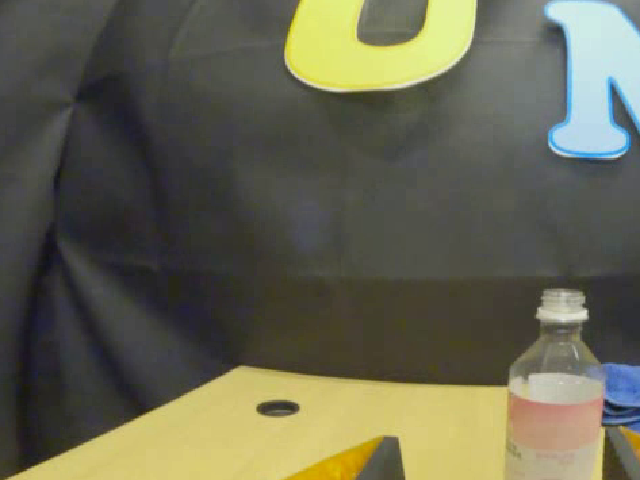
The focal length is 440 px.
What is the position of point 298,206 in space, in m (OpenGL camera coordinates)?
(-0.035, 0.057, -0.660)

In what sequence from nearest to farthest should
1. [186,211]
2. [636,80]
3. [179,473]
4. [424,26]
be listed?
[179,473] < [636,80] < [424,26] < [186,211]

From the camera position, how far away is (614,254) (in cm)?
48.4

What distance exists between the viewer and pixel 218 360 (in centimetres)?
72.4

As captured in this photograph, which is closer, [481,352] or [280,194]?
[481,352]

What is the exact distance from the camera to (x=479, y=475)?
1.065 ft

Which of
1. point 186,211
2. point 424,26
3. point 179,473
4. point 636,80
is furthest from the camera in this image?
point 186,211

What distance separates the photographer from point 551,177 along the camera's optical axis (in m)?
0.52

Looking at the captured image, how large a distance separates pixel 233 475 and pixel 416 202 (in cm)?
45.5

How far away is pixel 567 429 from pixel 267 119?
25.40 inches

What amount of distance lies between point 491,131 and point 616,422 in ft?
1.54

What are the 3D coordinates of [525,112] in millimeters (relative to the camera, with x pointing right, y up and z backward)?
(277, 210, -536)

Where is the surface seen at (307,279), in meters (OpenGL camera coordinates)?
(-0.020, -0.066, -0.653)

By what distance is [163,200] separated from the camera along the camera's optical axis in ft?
2.53

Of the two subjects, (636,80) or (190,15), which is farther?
(190,15)

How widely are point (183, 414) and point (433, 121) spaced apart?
57.5 cm

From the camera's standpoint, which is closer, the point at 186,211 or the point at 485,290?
the point at 485,290

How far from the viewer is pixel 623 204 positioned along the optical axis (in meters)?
0.48

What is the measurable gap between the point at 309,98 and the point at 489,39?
0.977 feet

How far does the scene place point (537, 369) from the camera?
214 mm

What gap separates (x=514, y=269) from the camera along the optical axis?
21.17 inches

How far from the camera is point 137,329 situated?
0.80 metres

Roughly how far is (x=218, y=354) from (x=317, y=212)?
1.080 ft
